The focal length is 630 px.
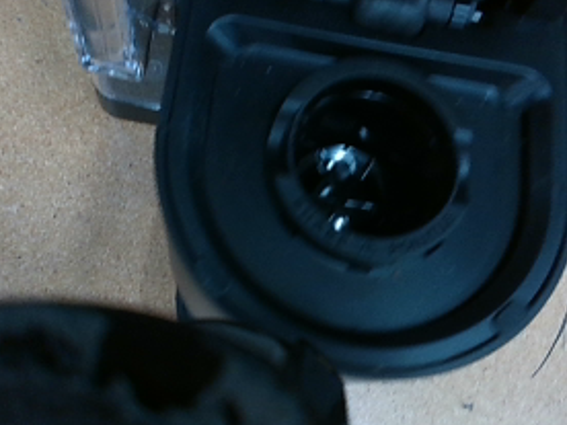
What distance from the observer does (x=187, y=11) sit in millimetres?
177

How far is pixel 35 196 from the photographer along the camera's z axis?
42.7 cm

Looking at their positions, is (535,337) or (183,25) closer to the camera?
(183,25)

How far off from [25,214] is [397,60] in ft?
1.04

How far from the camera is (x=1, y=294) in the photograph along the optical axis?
0.41 m

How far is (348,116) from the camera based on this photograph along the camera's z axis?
0.654 ft

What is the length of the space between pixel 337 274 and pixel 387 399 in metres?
0.28

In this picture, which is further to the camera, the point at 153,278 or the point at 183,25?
the point at 153,278

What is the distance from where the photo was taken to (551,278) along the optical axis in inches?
6.66

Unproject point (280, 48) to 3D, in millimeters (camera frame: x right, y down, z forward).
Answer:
(-1, -49, 186)

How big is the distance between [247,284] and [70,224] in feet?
0.97

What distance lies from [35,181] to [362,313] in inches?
12.81

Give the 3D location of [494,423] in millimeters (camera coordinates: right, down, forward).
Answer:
(142, 143, 426)

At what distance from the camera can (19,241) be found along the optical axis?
418mm

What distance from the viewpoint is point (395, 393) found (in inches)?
16.63

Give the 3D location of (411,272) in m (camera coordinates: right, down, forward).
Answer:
(0.036, 0.017, 0.174)

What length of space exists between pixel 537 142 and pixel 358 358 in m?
0.08

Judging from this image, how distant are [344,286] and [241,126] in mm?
54

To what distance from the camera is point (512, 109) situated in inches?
7.58

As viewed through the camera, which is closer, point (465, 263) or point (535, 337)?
point (465, 263)

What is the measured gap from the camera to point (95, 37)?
27.0 cm
